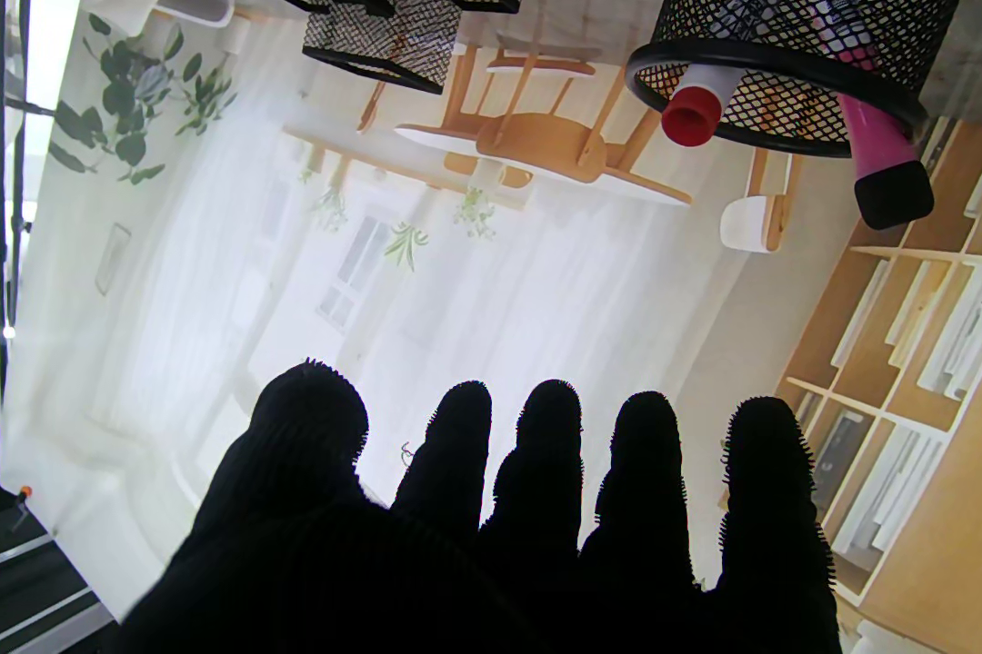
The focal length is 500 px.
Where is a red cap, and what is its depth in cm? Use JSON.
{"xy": [690, 116], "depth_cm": 12.9}
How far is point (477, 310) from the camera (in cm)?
53.2
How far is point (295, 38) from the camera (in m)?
0.780
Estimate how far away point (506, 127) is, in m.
0.554
